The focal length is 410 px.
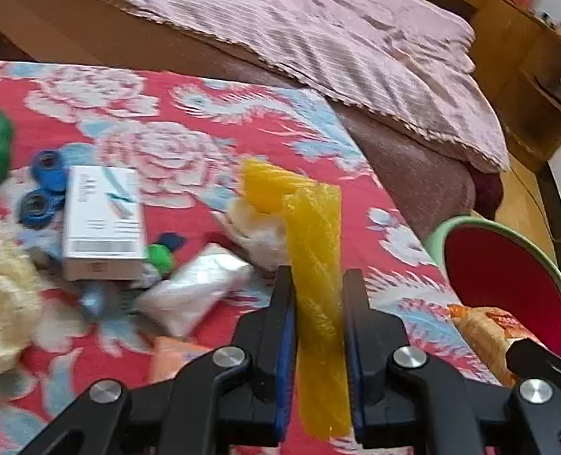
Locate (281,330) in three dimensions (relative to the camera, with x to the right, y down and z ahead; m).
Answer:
(0.000, 0.023, 0.089)

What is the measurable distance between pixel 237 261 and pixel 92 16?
85.0 centimetres

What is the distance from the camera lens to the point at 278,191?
0.276 metres

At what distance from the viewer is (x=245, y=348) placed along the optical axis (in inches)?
3.34

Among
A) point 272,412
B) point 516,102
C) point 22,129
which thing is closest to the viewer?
point 272,412

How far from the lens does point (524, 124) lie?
2.277 metres

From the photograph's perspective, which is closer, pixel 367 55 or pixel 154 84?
pixel 154 84

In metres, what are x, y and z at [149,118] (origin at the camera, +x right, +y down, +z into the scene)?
(-0.128, -0.101, 0.369)

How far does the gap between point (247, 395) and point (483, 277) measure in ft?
1.797

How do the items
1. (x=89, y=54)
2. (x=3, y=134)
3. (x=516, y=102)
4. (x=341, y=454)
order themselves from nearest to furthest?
(x=341, y=454)
(x=3, y=134)
(x=89, y=54)
(x=516, y=102)

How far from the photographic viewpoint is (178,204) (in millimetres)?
315

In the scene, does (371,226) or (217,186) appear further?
(371,226)

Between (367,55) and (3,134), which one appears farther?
(367,55)

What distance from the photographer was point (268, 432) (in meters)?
0.067

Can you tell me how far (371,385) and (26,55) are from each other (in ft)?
4.215

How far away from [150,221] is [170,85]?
195 millimetres

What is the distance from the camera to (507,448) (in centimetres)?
5.9

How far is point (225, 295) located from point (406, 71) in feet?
2.351

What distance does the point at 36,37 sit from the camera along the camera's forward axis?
2.952 feet

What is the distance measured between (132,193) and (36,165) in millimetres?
93

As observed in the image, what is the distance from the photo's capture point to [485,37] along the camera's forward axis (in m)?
2.388

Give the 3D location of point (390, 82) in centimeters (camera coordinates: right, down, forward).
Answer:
(22.2, -29.3, 76.9)

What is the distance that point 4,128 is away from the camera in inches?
10.35
